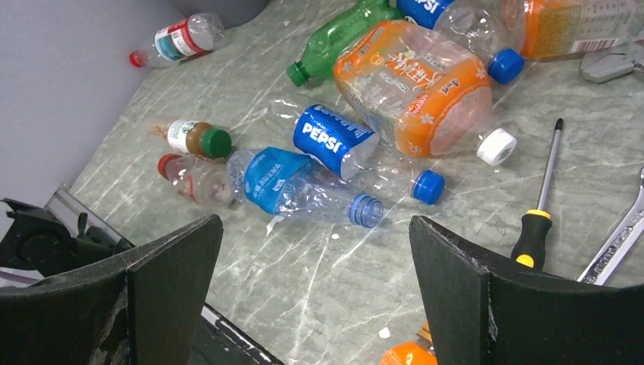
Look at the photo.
> Explaining to a person looking back at the camera: is the wrench located at (626, 232) on their right or left relative to the yellow-handled screwdriver located at (528, 251)?
Left
> Would a left-to-right scan of this photo reach the yellow-handled screwdriver located at (528, 251) before the wrench located at (626, 232)?
Yes
